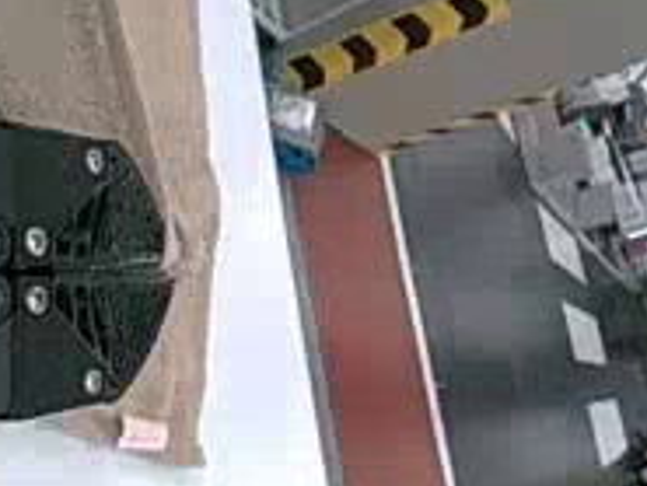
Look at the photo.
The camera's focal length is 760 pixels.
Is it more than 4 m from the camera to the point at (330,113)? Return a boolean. false
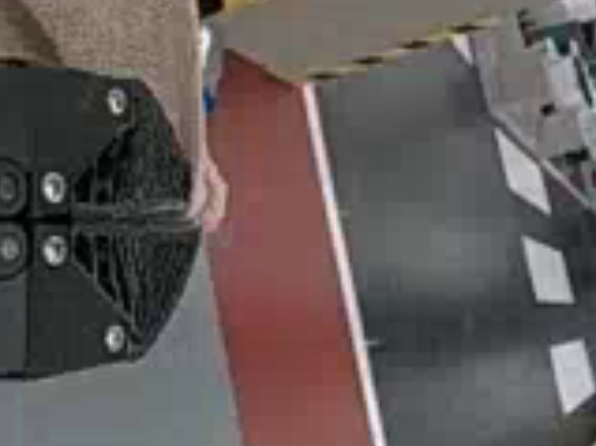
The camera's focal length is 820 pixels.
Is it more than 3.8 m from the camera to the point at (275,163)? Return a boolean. false
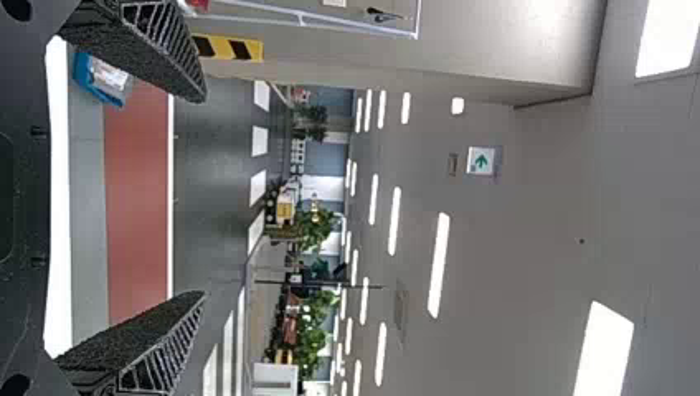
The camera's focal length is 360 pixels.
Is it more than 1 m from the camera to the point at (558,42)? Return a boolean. true
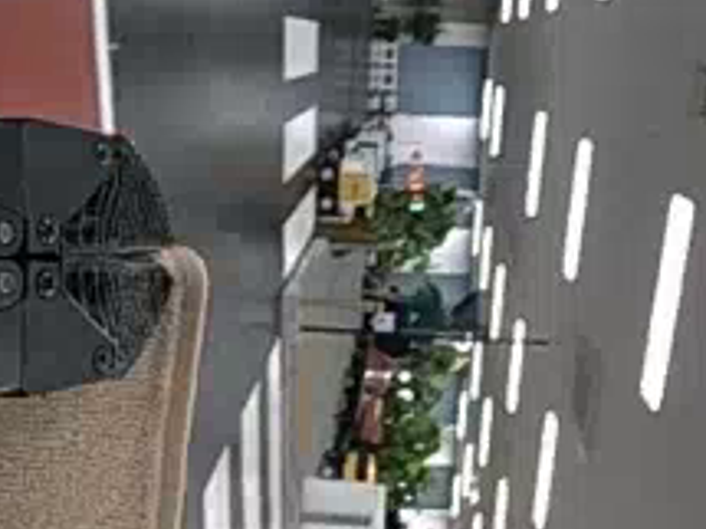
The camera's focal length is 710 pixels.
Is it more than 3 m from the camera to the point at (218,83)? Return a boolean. true
